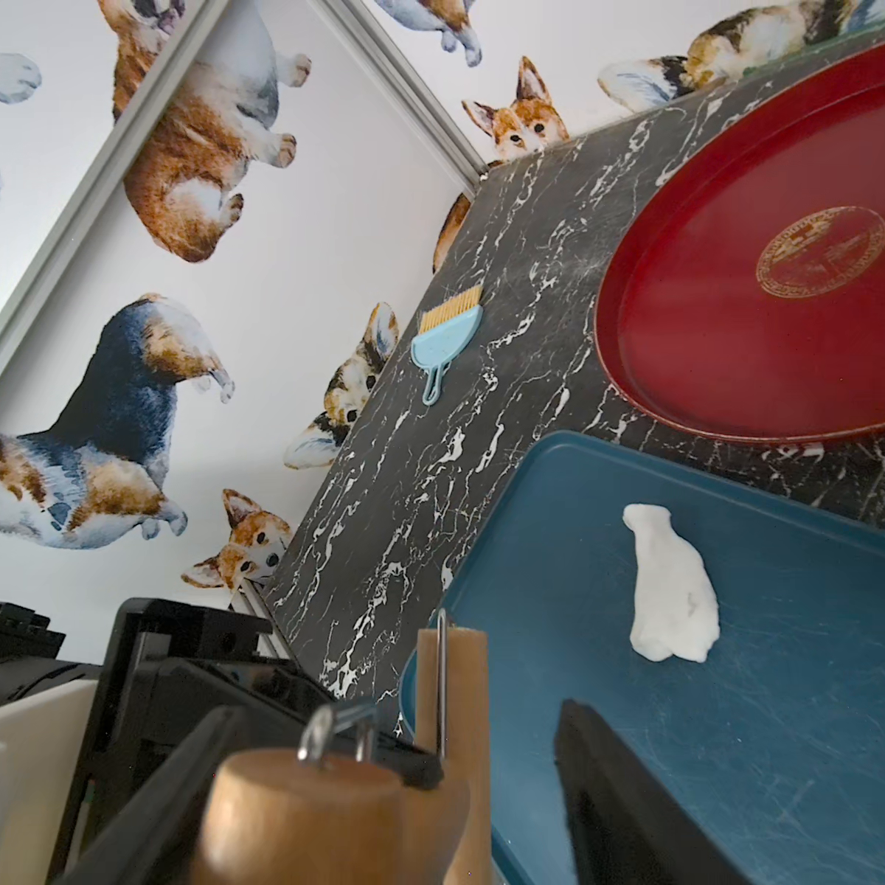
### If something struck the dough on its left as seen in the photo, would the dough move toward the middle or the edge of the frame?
The edge

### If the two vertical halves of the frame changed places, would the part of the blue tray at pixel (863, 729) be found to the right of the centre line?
No

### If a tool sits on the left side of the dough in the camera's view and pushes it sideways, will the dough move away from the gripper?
Yes

